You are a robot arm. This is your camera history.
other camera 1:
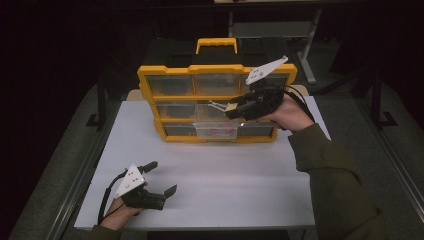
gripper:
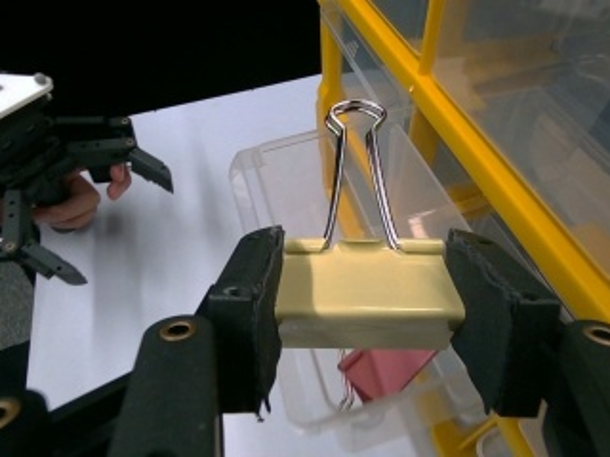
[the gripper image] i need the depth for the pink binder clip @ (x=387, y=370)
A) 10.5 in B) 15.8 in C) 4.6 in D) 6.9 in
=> D) 6.9 in
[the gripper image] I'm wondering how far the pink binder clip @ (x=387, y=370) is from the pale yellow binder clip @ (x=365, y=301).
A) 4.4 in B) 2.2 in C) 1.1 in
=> A) 4.4 in
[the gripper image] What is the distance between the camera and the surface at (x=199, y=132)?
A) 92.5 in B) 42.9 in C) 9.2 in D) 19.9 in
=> D) 19.9 in
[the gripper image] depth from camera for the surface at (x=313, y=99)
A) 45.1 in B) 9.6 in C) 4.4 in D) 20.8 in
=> D) 20.8 in
